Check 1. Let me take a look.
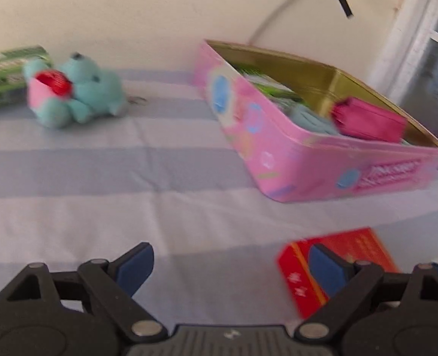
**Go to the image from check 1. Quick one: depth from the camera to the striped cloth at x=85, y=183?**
roughly 20.8 centimeters

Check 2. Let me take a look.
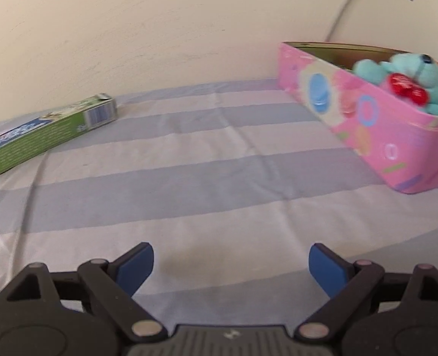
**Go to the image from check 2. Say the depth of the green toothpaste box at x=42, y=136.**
roughly 27.1 centimeters

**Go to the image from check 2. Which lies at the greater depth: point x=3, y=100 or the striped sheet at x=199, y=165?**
point x=3, y=100

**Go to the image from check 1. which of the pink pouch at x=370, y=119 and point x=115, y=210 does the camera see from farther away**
the pink pouch at x=370, y=119

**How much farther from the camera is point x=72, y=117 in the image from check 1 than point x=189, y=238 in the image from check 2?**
7.0 centimeters

